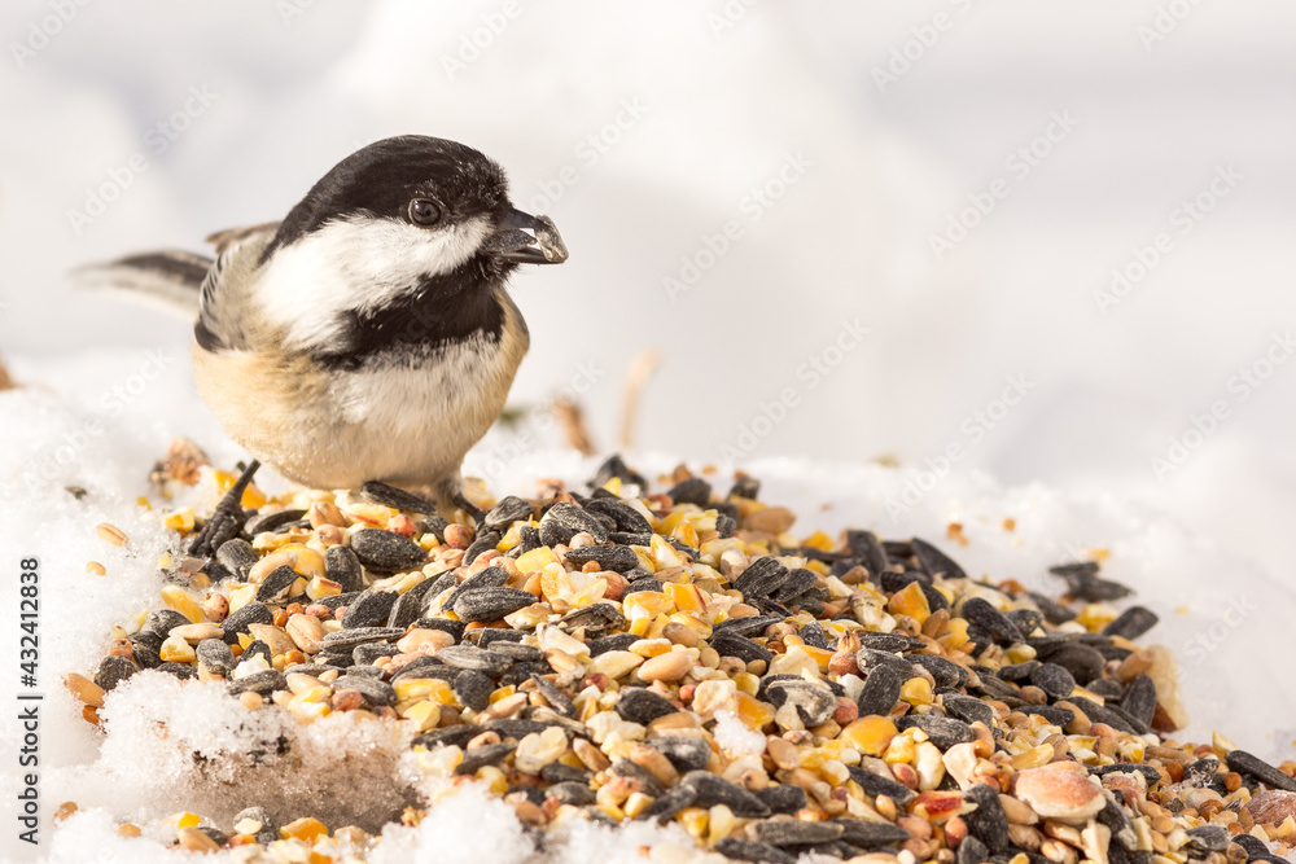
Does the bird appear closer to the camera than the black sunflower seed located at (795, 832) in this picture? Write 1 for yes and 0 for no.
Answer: 0
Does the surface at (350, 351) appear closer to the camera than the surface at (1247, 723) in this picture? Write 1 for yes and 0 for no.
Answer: 1
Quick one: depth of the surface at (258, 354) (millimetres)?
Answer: around 191 mm
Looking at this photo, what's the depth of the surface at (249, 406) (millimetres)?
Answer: around 196 mm
